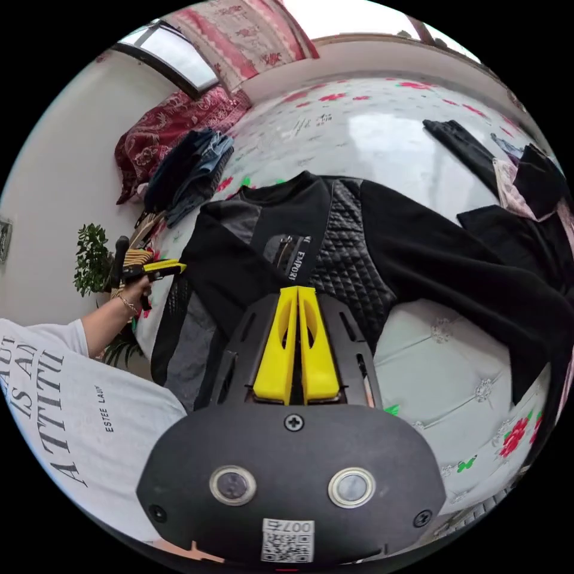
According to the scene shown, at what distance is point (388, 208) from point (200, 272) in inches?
16.17

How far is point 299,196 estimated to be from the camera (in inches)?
11.86

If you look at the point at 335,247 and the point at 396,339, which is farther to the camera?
the point at 335,247

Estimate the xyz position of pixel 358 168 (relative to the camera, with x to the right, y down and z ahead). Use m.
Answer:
(0.145, -0.258, 0.277)

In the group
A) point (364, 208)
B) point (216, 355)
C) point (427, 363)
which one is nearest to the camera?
point (427, 363)

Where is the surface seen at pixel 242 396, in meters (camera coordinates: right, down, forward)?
(-0.018, 0.040, 0.057)

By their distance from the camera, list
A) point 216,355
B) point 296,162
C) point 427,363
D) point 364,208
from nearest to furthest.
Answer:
point 427,363, point 364,208, point 216,355, point 296,162

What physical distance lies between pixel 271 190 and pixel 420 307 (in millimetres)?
387

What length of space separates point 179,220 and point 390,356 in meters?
0.838

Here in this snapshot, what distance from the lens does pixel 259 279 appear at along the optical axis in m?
0.287

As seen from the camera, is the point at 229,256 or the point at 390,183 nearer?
the point at 390,183

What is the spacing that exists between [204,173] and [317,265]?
0.547 m

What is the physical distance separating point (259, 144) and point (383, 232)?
63.9cm

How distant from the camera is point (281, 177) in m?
0.372

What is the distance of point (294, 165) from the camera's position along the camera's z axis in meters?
0.367

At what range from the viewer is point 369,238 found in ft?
0.722

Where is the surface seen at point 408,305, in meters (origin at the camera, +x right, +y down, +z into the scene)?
(0.154, 0.016, 0.186)

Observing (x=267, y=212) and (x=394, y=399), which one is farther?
(x=267, y=212)

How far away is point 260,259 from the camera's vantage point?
294mm

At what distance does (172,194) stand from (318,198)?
0.613 meters

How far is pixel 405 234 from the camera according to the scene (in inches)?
7.78

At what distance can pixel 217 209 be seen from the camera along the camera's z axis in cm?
40.5

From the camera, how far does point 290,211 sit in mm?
303
